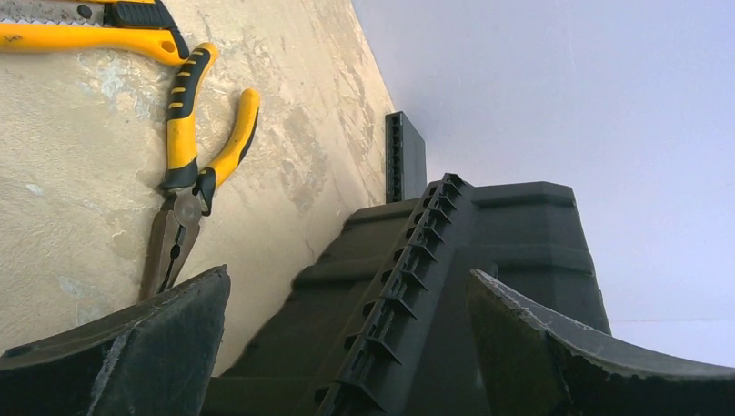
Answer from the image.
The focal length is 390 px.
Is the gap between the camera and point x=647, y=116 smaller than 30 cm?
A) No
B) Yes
A
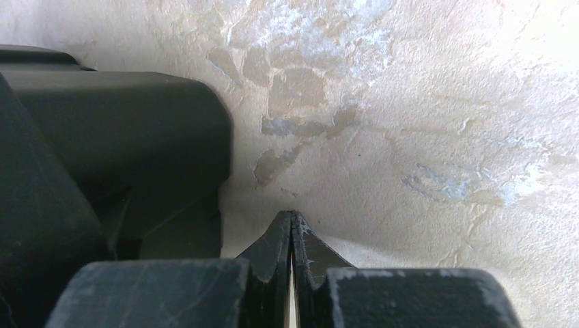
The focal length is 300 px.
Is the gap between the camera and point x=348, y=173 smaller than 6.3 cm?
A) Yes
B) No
B
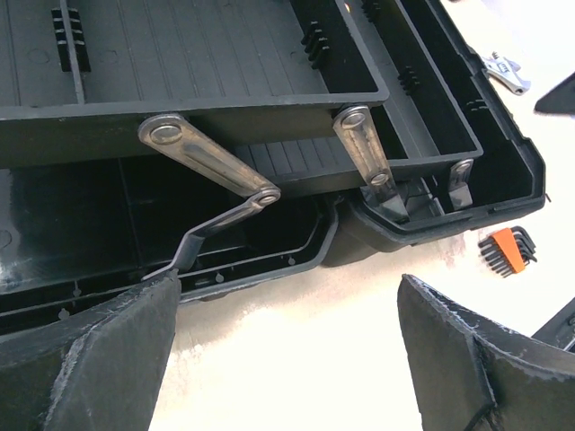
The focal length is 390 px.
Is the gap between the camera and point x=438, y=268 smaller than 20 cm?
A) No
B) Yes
A
